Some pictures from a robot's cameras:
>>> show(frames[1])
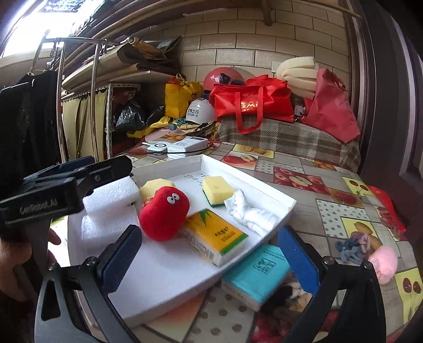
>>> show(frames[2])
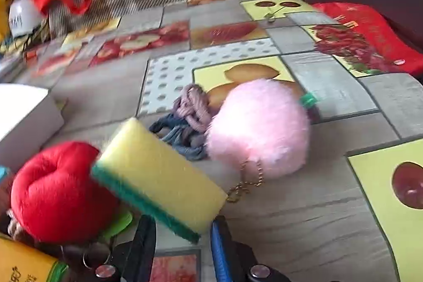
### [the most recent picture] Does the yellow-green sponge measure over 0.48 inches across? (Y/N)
Y

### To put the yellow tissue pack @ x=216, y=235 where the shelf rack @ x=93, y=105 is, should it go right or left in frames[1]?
left

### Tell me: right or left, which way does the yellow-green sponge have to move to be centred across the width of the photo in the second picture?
right

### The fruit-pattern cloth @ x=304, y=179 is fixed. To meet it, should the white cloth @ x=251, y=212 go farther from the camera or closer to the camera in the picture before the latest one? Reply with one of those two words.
farther

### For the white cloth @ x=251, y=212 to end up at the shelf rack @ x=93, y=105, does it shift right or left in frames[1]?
left

